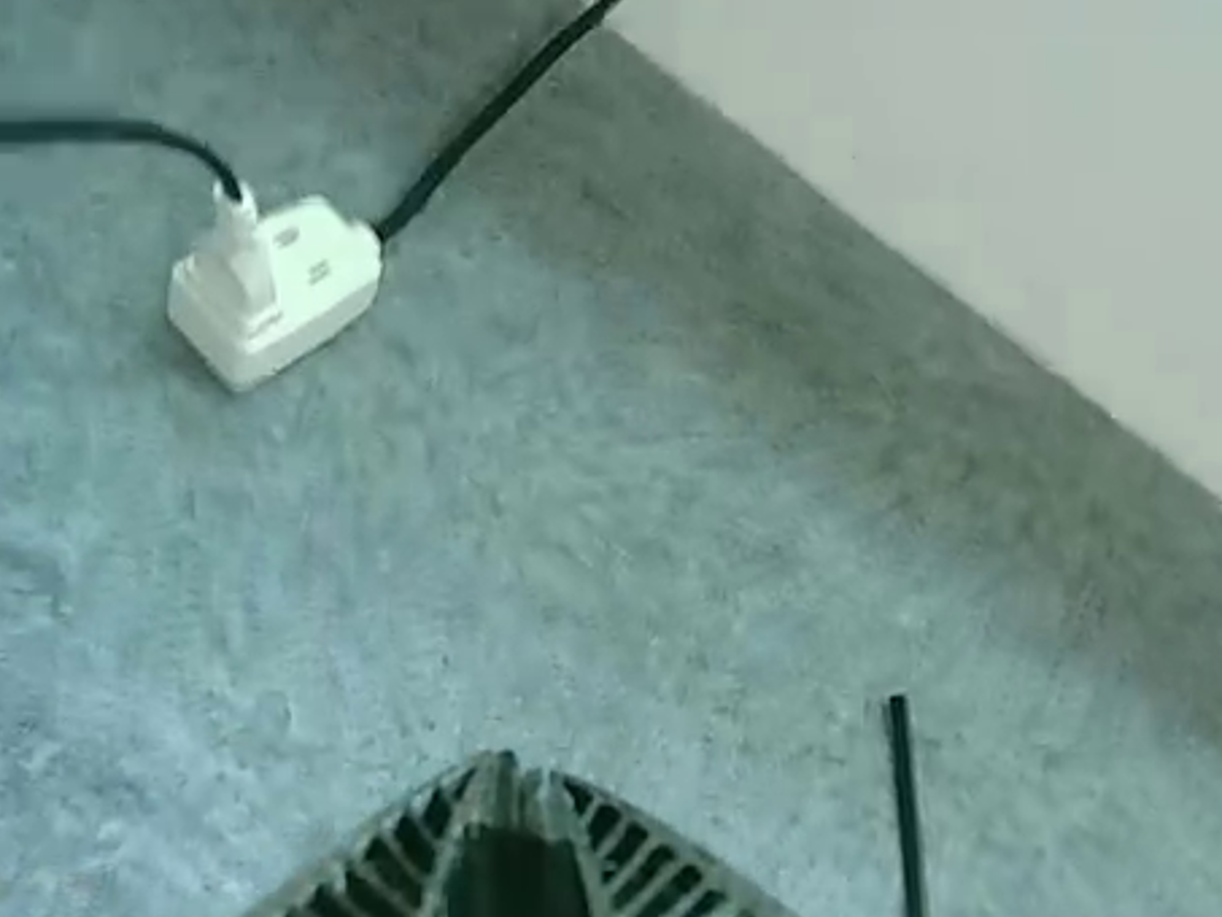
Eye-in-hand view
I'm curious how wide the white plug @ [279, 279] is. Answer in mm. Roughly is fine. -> ~49 mm
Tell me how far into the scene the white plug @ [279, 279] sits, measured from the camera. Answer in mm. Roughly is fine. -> ~294 mm
